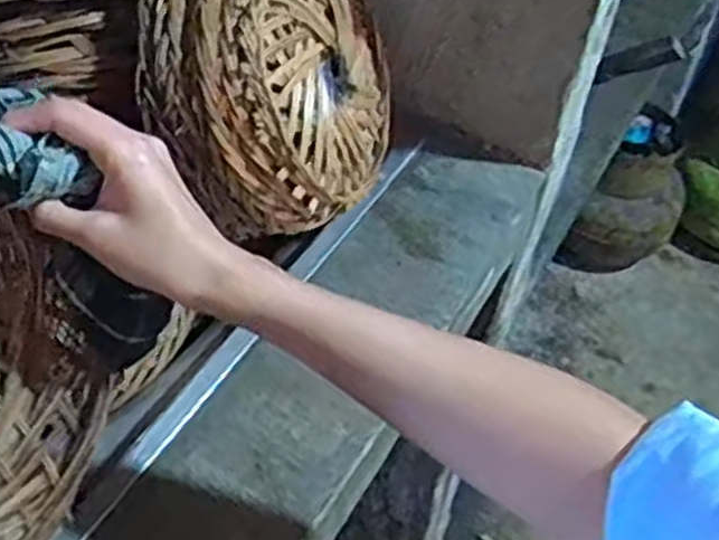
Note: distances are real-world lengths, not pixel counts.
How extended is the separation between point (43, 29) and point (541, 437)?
0.431m

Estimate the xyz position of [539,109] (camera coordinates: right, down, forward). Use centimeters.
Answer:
(13.7, -12.7, 70.0)

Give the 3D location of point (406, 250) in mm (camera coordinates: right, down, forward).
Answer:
(33, -16, 669)

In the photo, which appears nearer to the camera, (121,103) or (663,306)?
(121,103)

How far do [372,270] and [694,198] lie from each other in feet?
4.290

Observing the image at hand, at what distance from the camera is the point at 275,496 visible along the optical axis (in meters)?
0.536

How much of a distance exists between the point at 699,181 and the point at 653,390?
0.406 meters

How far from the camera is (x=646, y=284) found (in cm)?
183.7

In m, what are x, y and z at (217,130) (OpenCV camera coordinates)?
(-0.090, -0.089, 0.547)

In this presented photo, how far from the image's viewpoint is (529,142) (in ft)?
2.364

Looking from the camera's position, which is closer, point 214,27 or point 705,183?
point 214,27

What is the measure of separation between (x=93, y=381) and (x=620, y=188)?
1.420 metres

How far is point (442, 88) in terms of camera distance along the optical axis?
2.369 ft

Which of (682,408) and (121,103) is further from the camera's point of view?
(121,103)

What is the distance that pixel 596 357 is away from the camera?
68.27 inches

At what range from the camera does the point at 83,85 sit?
58.2 centimetres

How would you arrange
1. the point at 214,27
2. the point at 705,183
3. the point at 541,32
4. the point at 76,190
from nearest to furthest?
1. the point at 76,190
2. the point at 214,27
3. the point at 541,32
4. the point at 705,183

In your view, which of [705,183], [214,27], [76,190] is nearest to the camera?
[76,190]

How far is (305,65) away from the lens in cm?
58.8

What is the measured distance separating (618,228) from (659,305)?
0.559ft

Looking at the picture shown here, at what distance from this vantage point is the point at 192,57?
0.541 m

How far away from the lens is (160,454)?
21.19 inches

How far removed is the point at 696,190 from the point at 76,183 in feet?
5.237
